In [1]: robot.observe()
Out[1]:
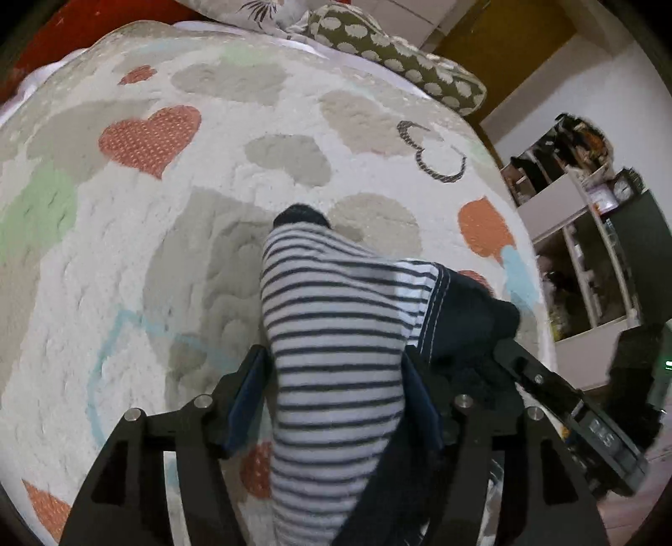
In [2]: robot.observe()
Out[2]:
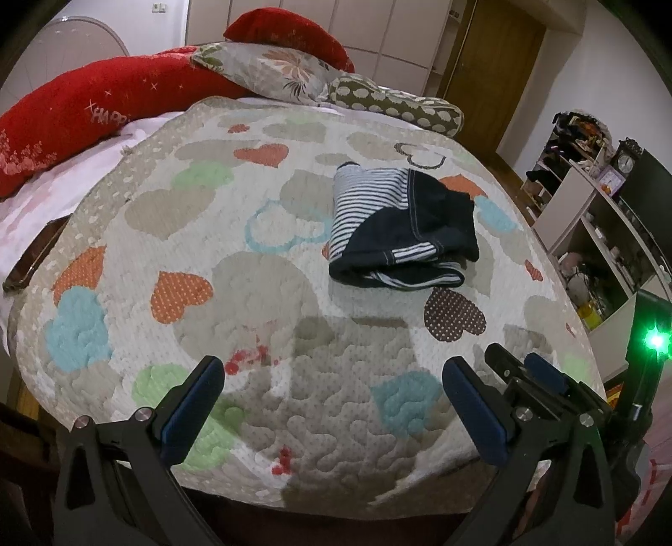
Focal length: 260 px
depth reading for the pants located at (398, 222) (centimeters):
24.4
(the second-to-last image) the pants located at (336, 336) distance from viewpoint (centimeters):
9.6
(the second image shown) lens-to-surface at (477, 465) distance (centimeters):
15.2
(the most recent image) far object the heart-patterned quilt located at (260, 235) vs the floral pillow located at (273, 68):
floral pillow
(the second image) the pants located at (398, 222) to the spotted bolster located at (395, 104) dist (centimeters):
59.5
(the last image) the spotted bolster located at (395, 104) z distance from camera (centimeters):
60.8
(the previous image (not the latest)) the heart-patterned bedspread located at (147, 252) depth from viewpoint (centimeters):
11.6
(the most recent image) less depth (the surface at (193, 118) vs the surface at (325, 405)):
surface at (325, 405)
